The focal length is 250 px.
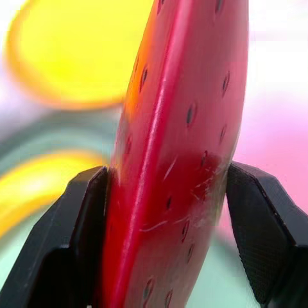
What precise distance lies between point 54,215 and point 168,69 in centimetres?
4.7

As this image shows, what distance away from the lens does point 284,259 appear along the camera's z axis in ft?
0.204

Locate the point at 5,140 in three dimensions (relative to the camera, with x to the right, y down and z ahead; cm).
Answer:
(-14.4, -1.3, 23.6)

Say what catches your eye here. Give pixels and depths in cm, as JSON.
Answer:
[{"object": "red toy watermelon wedge", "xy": [179, 161], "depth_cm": 6.7}]

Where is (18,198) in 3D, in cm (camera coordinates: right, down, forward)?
(-10.0, 3.3, 18.1)

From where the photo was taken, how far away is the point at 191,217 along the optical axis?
8.2 cm

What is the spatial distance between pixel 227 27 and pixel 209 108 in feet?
0.075

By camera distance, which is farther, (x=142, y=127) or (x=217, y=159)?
(x=217, y=159)

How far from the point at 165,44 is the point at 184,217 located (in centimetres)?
4.9

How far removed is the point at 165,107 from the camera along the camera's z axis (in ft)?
0.194

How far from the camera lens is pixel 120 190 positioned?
6.7cm

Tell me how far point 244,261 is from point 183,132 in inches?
1.84

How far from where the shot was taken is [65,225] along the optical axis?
6.1cm

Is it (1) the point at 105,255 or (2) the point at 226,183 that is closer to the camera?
(1) the point at 105,255

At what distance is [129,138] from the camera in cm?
7.0

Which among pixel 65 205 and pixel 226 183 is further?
pixel 226 183

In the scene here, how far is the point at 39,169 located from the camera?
0.614 ft

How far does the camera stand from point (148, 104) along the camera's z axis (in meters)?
0.064
